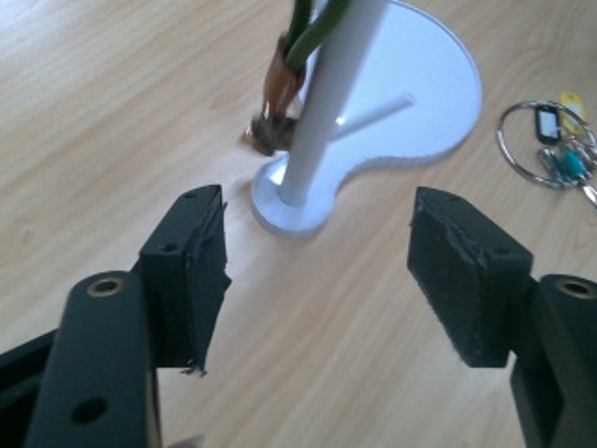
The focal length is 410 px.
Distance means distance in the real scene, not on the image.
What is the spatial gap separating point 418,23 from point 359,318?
10.76 inches

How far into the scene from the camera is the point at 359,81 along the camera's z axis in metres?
0.335

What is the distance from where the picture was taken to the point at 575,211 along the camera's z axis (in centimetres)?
33.9

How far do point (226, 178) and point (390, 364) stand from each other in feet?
0.566

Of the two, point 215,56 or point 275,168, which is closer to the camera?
point 275,168

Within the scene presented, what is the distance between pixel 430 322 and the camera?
0.283m

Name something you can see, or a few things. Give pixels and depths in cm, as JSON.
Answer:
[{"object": "brown tag", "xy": [280, 79], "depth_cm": 18.3}, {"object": "post", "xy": [321, 103], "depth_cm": 19.2}]

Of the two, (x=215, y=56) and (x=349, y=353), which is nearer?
(x=349, y=353)

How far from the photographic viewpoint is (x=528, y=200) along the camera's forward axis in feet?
1.100

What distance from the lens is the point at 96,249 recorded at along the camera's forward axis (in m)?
0.262

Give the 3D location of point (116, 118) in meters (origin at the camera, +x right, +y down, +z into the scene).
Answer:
(-0.135, -0.078, 0.298)

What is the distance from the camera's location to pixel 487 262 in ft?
0.255

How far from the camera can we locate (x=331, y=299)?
10.91 inches

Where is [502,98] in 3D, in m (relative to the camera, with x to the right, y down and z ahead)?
(0.187, -0.115, 0.371)

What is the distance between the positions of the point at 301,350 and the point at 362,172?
0.466 ft

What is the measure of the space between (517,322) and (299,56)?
13.3 centimetres

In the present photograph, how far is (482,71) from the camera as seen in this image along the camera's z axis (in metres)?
0.379
